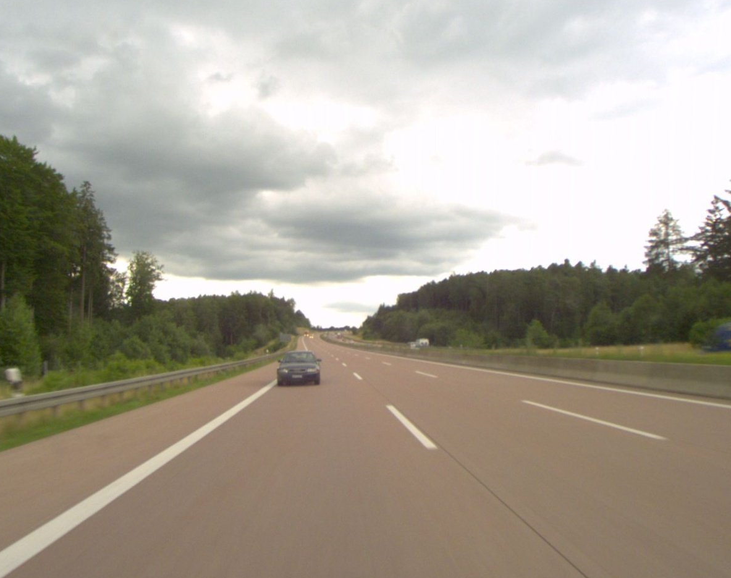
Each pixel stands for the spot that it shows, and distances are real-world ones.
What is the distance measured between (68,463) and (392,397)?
10.8 m

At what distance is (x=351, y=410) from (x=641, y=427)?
6618mm

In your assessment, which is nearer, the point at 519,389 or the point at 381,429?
the point at 381,429

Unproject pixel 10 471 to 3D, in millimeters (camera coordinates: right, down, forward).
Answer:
(-5149, 2635, 7588)

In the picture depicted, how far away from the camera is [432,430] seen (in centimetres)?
1043

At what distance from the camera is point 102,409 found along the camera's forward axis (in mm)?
13814

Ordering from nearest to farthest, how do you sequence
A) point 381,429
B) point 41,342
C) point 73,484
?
point 73,484 < point 381,429 < point 41,342

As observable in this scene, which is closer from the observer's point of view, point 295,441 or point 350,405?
point 295,441

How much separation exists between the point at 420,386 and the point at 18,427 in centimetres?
1445

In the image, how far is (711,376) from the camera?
48.5ft

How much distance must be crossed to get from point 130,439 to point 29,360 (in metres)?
56.7

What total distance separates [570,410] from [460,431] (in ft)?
13.6

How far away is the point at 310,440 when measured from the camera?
968 centimetres

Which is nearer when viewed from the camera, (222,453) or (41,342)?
(222,453)

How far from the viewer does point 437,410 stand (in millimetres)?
13709

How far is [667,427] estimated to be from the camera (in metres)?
10.4

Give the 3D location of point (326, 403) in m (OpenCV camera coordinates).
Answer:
(-1.18, 3.36, 16.01)

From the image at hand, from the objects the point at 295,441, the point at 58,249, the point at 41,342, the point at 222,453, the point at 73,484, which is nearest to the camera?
the point at 73,484

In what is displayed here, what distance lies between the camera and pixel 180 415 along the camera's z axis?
13852 millimetres

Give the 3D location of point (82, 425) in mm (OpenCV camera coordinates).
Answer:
(-6254, 2997, 11760)

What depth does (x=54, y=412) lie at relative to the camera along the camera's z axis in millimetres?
11289

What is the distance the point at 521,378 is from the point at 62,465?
782 inches

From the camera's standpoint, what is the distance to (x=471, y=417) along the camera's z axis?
12.2 meters
